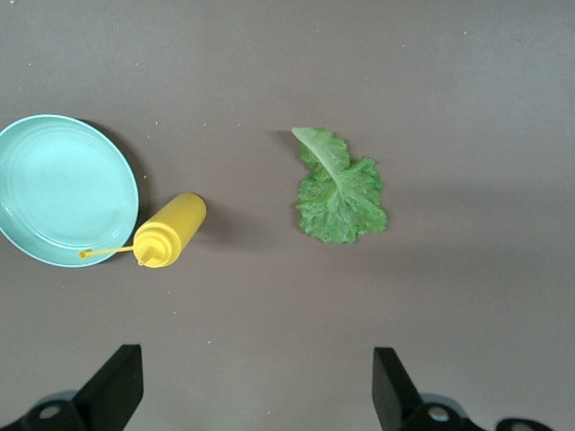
Query: the depth at the surface at (380, 256)? A rough figure will do. Tell me briefly.
Result: The surface at (380, 256) is at a depth of 537 mm.
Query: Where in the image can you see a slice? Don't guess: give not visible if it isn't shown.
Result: not visible
Query: If you measured from the camera, would the lettuce or the surface at (38, 331) be closer? Use a full sentence. Don't guess: give not visible if it isn't shown.
Result: In this photo, of the lettuce and the surface at (38, 331), the one closer to the camera is the lettuce.
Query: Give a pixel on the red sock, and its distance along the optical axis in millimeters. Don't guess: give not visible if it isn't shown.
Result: not visible
Query: depth of the surface at (74, 335)
A rough figure will do. Use a full sentence.
Result: From where the picture was taken, the surface at (74, 335) is about 582 mm away.
